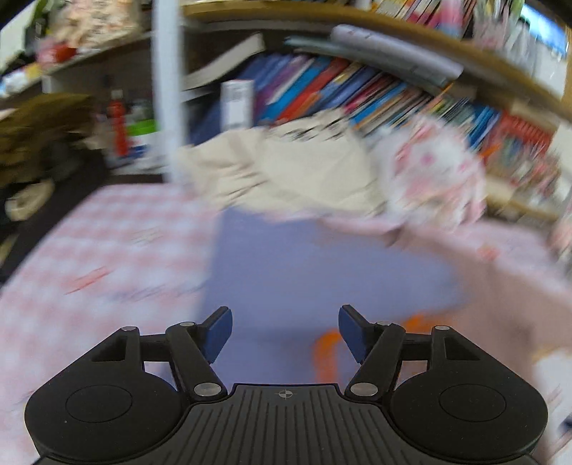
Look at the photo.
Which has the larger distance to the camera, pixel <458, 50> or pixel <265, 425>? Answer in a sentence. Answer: Comparing how far pixel <458, 50> and pixel <265, 425> are from the camera, the farther is pixel <458, 50>.
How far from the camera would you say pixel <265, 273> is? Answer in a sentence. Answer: Pixel <265, 273> has a depth from the camera of 0.284 m.
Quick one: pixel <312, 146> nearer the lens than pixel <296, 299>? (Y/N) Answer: N
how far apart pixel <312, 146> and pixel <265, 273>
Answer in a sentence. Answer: A straight line from pixel <312, 146> to pixel <265, 273> would be 0.245 m long.
